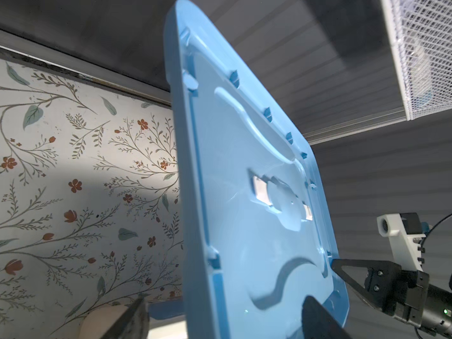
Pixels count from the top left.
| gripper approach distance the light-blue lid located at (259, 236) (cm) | 6 |
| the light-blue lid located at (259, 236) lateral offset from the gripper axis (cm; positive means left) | -3 |
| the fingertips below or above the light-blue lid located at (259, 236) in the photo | below |
